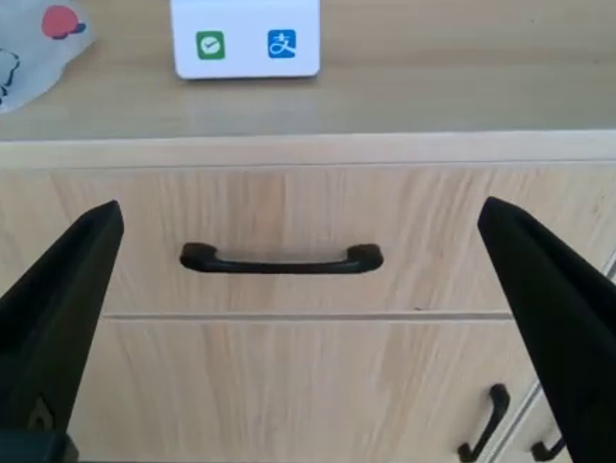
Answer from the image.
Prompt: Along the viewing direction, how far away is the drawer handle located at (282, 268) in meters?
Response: 0.300 m

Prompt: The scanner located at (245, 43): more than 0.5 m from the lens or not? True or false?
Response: false

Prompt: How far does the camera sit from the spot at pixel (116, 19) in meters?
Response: 0.418 m

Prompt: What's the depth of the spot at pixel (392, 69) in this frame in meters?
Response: 0.339 m

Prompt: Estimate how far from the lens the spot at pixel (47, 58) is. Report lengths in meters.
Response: 0.296 m

